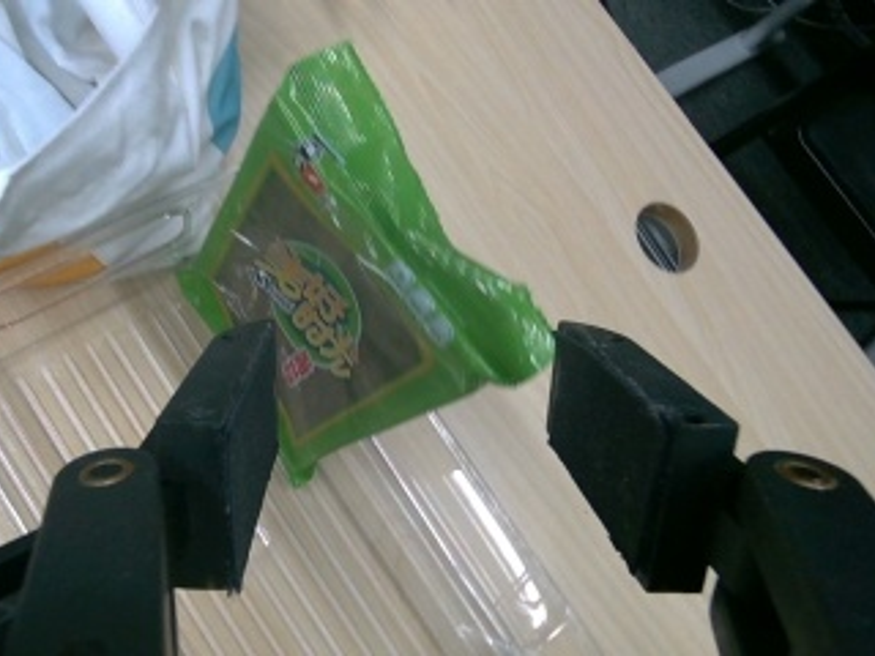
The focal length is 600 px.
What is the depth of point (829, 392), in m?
0.390
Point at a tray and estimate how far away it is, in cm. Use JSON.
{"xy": [23, 375], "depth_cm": 26.1}
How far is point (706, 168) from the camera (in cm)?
41.3
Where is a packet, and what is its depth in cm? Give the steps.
Location: (329, 258)
Edges: (259, 123), (425, 412)
Size in the image = √((425 − 259)² + (412 − 123)²) = 333 px
Physical size ≈ 10.6 cm
Depth = focal length × physical size / size in the image = 600 × 10.6 / 333 = 19.1 cm
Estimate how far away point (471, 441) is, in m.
0.311
